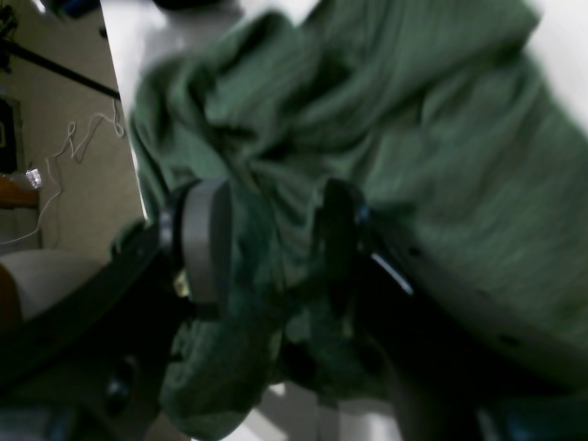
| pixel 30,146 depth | 1.63 metres |
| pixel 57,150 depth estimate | 1.52 metres |
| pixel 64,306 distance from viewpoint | 0.06 metres |
